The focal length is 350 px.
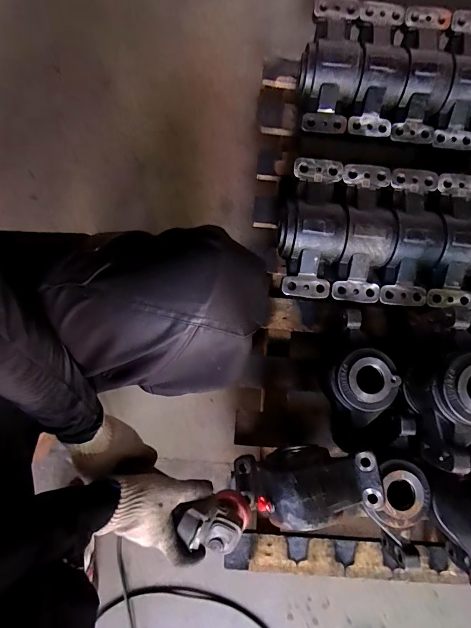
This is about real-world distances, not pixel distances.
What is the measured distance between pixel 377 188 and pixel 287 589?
2.558ft

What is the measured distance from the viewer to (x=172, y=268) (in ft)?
0.935

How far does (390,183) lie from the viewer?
23.75 inches

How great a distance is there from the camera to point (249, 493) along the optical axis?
1.932 feet

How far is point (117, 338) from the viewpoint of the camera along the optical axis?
0.324m

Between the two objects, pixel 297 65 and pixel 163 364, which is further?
pixel 297 65

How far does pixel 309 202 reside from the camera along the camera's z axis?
1.958 feet

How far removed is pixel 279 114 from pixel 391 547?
2.770 feet

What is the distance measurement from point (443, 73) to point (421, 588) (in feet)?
3.214

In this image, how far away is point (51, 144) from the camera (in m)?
0.905

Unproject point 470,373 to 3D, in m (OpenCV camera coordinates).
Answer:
(0.321, 0.081, 0.480)

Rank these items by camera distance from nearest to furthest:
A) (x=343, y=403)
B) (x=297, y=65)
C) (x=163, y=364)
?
(x=163, y=364) → (x=343, y=403) → (x=297, y=65)

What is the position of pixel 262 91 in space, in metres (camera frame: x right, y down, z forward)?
(0.067, -0.548, 0.865)

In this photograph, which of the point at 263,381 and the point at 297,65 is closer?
the point at 263,381

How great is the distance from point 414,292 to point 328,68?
44.0cm

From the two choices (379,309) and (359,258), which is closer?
(359,258)

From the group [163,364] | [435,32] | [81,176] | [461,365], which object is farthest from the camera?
[81,176]

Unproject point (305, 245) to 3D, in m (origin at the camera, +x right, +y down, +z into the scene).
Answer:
(0.119, -0.117, 0.597)

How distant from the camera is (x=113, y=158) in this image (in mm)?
892

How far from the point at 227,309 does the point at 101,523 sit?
0.327 meters

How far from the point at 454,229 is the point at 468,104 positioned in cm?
26.2

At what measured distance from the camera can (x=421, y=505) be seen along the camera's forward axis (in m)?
0.532

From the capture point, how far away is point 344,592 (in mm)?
692
